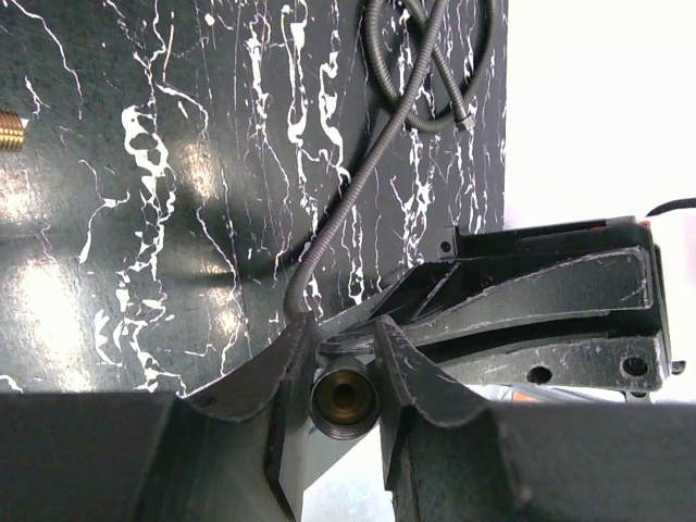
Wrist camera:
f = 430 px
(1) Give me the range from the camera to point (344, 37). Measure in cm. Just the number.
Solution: 37.7
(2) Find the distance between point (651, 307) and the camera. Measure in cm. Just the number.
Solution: 15.4
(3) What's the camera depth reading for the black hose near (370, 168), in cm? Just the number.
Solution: 41.9
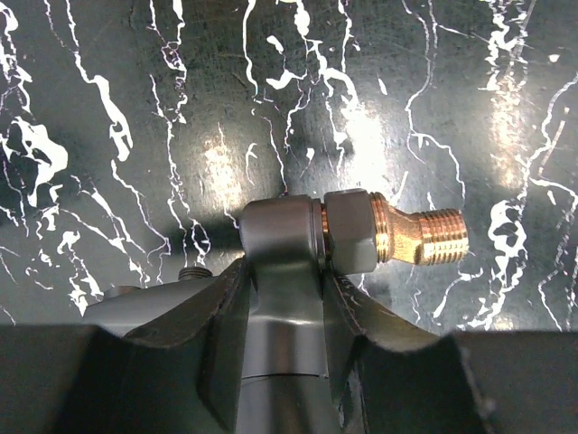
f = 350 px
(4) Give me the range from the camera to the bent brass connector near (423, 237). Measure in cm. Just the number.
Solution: 12.0
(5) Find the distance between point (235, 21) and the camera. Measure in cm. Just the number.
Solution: 20.2
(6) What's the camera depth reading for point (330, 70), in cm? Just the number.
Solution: 21.0
